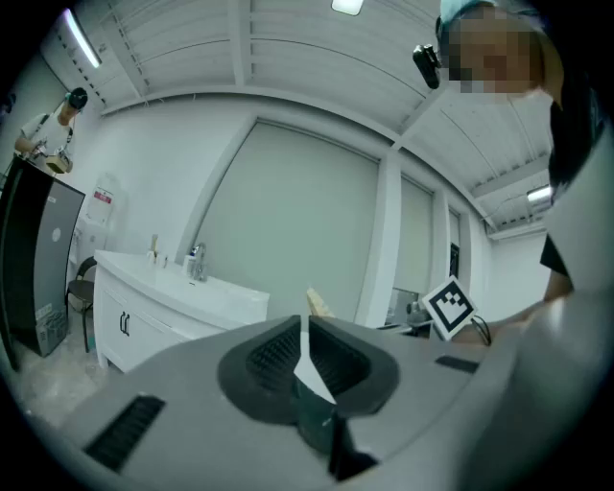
1. What is the distance between the camera and the spot at (356, 114) in mm? No need to be exact.
1214 millimeters from the camera.
2. Along the viewing direction, how far away is the counter at (207, 289) in mm? No need to be exact.
788 millimeters or so.
3. From this vantage point, how far off is the spot at (277, 226) in mm? No need to be exact.
About 1206 millimeters from the camera.
4. So how far is the counter at (207, 289) from the spot at (256, 269) in mm? No need to be exact.
Just about 403 millimeters.
5. the spot at (345, 291) further from lens than the spot at (327, 335)
yes
6. Checking: how far is the spot at (287, 258) from my camera right now in mm? No need to be exact.
Estimated at 1182 millimeters.
7. distance camera the spot at (312, 142)
Give it in mm. No need to be exact.
Roughly 1439 millimeters.
8. Depth estimate for the spot at (256, 269), please. Give it in mm. No need to be exact.
Close to 1115 millimeters.
